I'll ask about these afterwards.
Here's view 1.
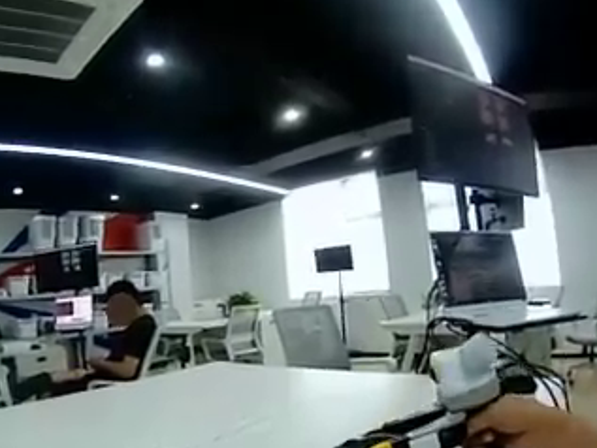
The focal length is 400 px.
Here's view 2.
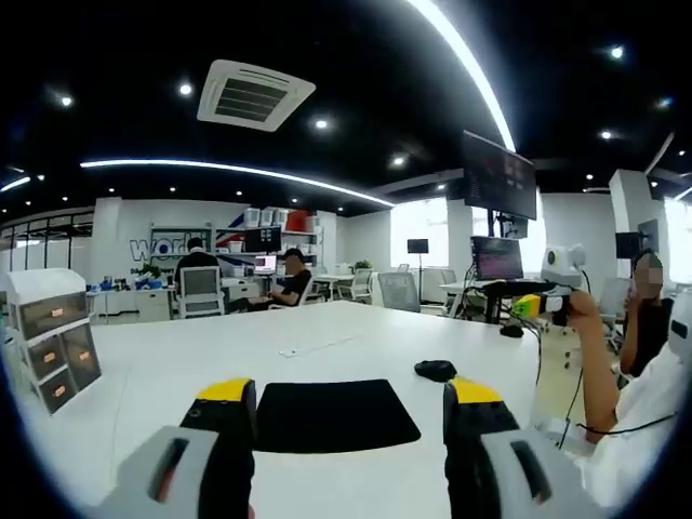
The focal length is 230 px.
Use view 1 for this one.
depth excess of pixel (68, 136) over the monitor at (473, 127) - 2.50 meters
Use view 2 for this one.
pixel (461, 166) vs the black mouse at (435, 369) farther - pixel (461, 166)
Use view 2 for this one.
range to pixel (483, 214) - 4.26 meters
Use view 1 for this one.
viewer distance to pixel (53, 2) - 1.42 meters
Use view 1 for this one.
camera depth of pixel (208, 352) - 3.77 meters
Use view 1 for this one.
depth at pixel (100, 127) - 3.55 meters
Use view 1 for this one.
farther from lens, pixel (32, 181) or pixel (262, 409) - pixel (32, 181)
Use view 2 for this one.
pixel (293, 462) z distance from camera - 0.21 meters
